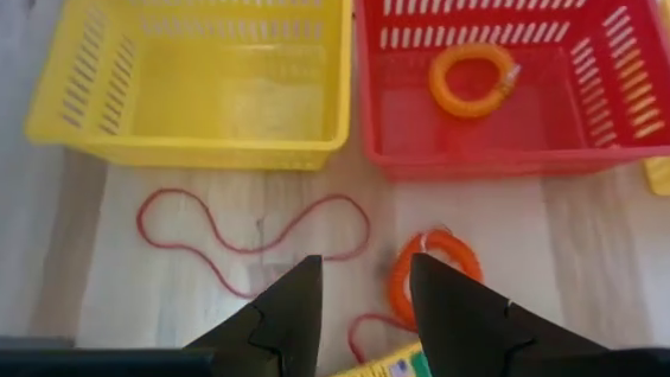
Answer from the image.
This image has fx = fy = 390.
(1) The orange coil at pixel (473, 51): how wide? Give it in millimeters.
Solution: Around 50 mm.
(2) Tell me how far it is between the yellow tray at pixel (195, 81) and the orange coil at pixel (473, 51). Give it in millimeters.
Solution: Around 179 mm.
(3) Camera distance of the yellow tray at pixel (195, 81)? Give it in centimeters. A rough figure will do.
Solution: Around 25 cm.
